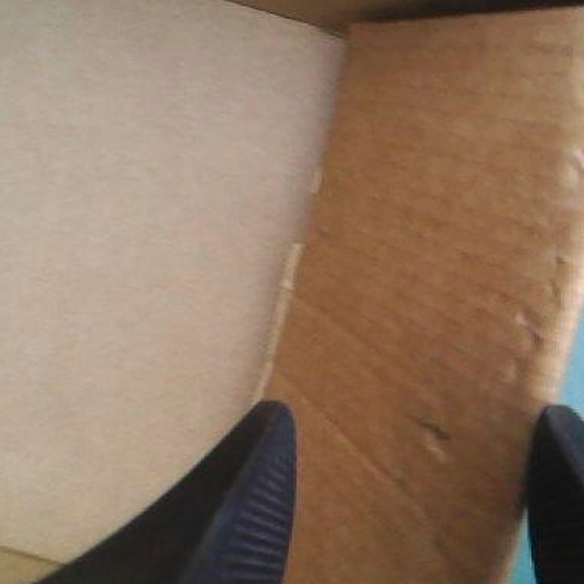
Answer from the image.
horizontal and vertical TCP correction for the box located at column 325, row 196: 0.023 m left; 0.017 m up.
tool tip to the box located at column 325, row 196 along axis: 0.091 m.
